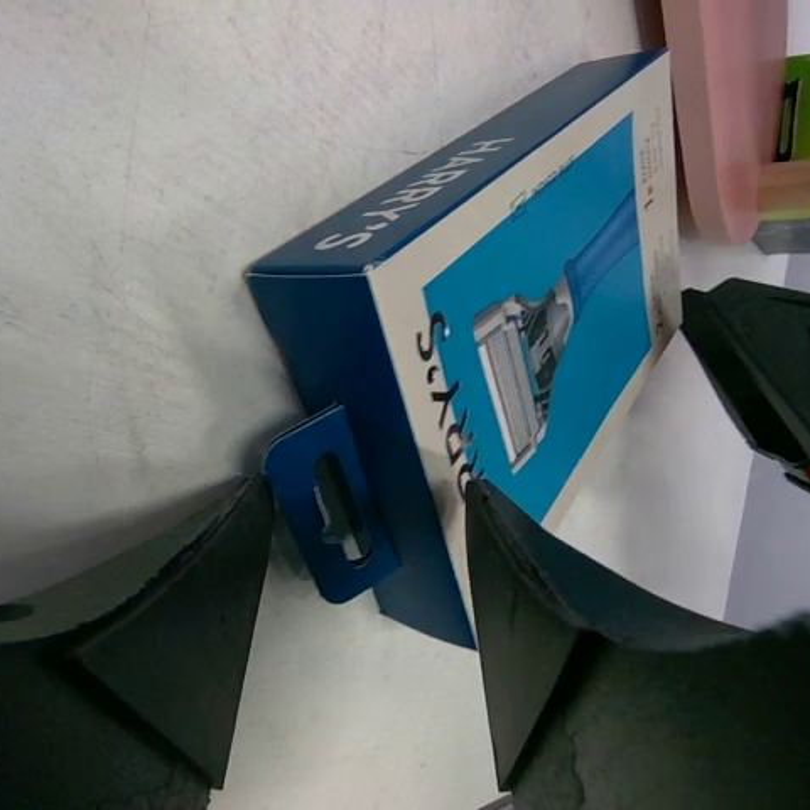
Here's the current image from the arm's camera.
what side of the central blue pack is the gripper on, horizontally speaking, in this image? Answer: left
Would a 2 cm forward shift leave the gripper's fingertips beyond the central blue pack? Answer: no
